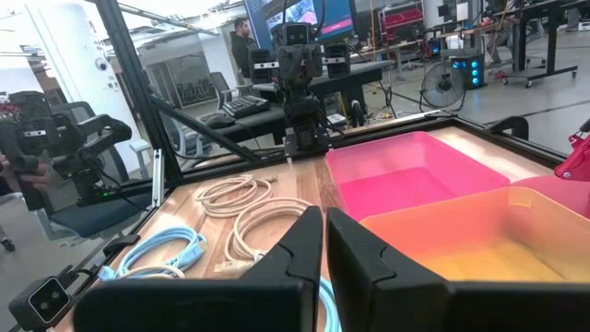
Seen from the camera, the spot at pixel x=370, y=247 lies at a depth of 7.2 cm.
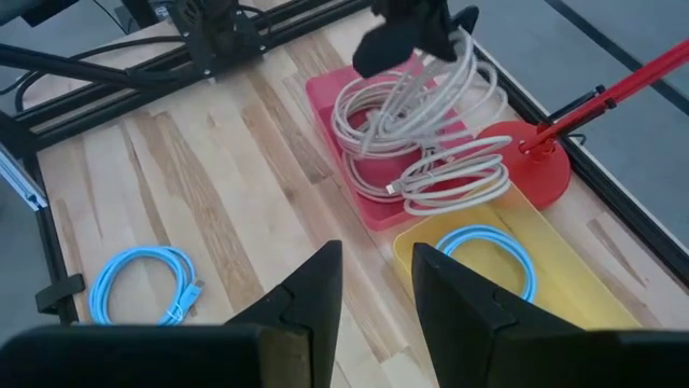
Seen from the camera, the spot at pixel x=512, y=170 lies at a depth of 51.1 cm.
